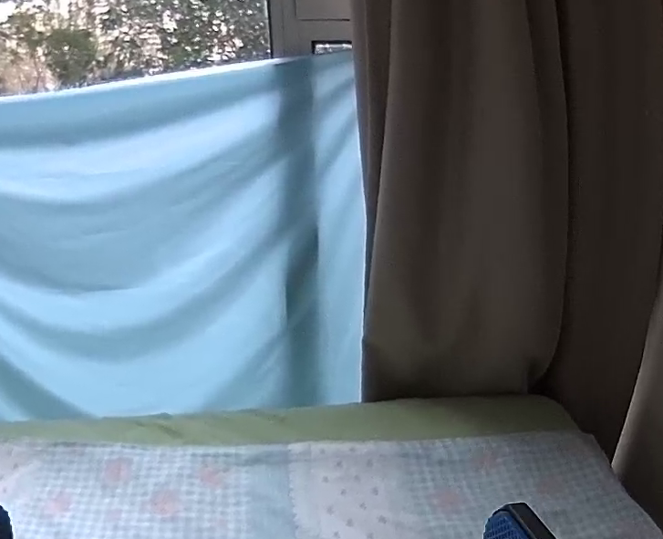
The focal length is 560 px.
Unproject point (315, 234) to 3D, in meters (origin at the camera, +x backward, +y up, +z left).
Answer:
(-1.126, 0.070, 0.030)

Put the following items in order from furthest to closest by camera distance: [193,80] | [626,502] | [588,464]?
[193,80] → [588,464] → [626,502]

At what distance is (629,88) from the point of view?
0.843 metres

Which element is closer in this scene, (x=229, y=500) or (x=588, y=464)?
(x=229, y=500)

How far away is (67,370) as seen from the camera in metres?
1.091

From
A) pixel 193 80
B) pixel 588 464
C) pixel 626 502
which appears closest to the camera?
pixel 626 502

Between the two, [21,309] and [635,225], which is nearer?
[635,225]

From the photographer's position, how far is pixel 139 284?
3.541 ft

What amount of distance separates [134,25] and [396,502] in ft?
3.378

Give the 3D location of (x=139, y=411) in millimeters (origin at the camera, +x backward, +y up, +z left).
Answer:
(-1143, -306, 415)

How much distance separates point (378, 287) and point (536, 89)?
43.4 centimetres

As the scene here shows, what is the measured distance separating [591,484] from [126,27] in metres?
1.224

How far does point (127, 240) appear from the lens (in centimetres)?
105.4

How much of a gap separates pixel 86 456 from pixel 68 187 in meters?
0.520

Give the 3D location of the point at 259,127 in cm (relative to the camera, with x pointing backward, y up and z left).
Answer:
(-105.2, 27.6, 13.2)

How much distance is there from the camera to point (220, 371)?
1156mm

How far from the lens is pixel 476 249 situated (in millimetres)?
924

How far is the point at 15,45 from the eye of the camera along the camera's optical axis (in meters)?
1.013

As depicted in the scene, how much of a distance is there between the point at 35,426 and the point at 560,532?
0.937 meters

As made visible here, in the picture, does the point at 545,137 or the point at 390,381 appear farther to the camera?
the point at 390,381

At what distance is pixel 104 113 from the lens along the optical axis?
997 mm

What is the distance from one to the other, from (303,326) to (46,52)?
816 mm

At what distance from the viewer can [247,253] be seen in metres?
1.104
